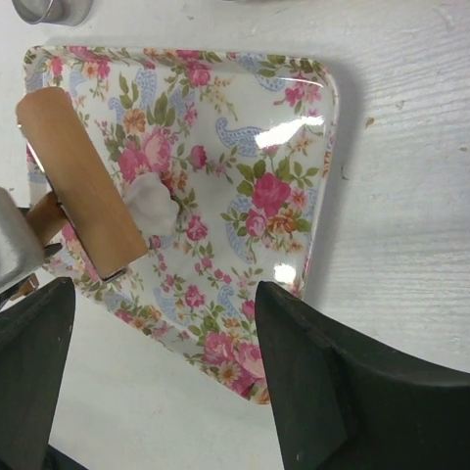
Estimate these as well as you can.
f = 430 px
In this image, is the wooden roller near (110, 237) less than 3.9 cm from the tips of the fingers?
no
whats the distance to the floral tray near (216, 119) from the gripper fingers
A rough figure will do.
about 15 cm
